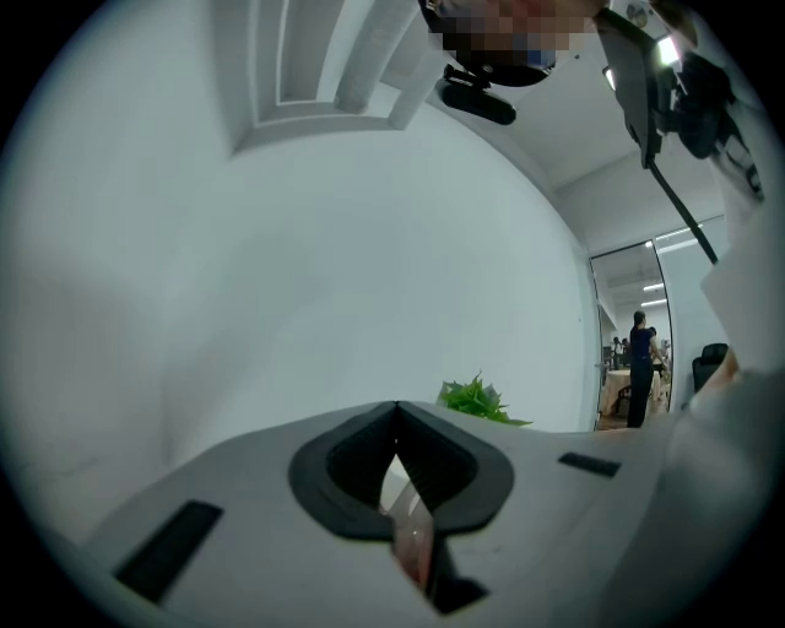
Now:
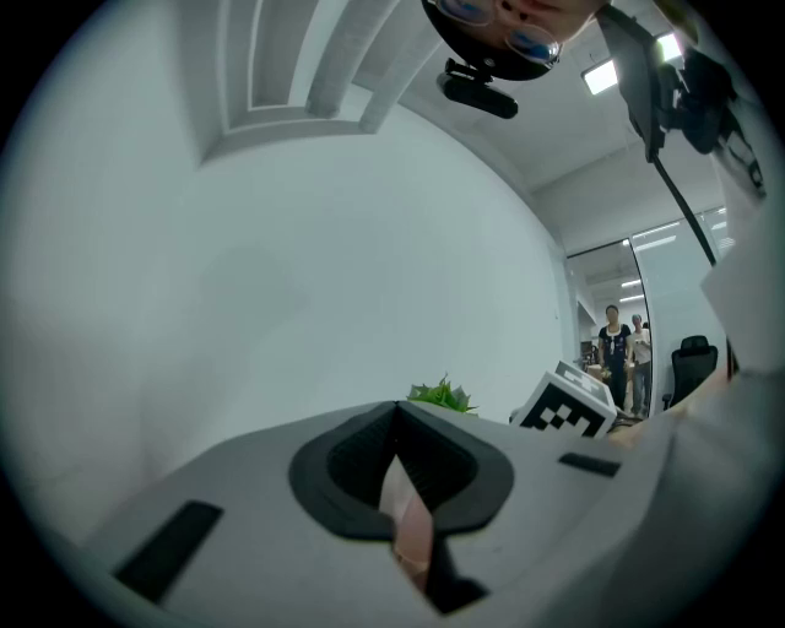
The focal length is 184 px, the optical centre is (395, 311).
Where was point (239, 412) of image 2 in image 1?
[271, 404]
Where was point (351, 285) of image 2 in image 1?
[386, 280]
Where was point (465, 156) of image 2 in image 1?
[490, 154]
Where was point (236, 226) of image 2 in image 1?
[271, 218]
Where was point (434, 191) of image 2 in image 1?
[463, 189]
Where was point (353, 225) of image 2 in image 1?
[387, 220]
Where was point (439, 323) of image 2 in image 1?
[469, 320]
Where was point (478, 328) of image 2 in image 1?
[506, 327]
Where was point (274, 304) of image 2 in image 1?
[310, 297]
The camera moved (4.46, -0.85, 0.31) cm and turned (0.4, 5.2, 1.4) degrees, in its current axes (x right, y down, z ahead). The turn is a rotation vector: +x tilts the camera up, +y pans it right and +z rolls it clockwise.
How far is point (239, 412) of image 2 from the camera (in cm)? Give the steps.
Same point in image 1: (271, 404)
Lens distortion: too large to triangulate
Estimated depth ≈ 29.0 cm
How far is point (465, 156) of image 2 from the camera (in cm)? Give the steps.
Same point in image 1: (490, 154)
Lens distortion: too large to triangulate
Estimated depth ≈ 97.0 cm
